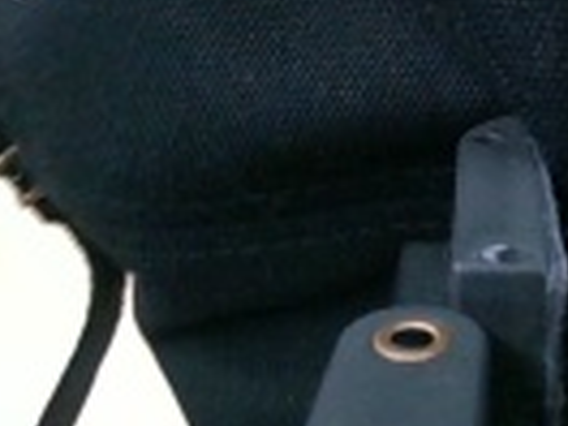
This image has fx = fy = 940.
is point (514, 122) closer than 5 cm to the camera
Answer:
Nope
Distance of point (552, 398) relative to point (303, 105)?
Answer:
4.5 cm
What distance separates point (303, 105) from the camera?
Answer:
10.6 cm
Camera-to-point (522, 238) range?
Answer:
7.7 cm
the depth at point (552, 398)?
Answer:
7.6 cm
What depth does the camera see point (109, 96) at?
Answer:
11.9 cm
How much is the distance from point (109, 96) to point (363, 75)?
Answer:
3.2 cm
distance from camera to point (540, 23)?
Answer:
9.5 cm
